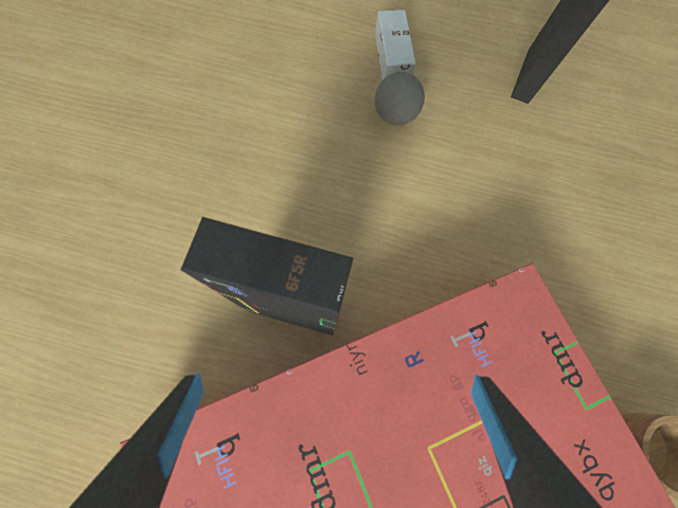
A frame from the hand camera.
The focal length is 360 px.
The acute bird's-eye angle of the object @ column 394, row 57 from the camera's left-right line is 84 degrees.
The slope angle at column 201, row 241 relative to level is 0 degrees.
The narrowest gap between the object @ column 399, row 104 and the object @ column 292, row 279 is 5.9 inches.
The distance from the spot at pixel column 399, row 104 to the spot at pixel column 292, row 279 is 7.6 inches.
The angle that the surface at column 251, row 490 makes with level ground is 0 degrees.
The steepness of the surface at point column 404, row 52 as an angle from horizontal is 0 degrees.
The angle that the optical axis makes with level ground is 74 degrees.
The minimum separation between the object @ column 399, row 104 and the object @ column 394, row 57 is 0.4 inches.
